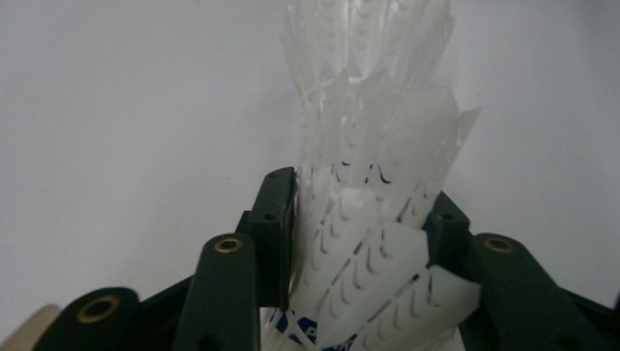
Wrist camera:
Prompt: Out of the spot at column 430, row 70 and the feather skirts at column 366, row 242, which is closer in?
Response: the feather skirts at column 366, row 242

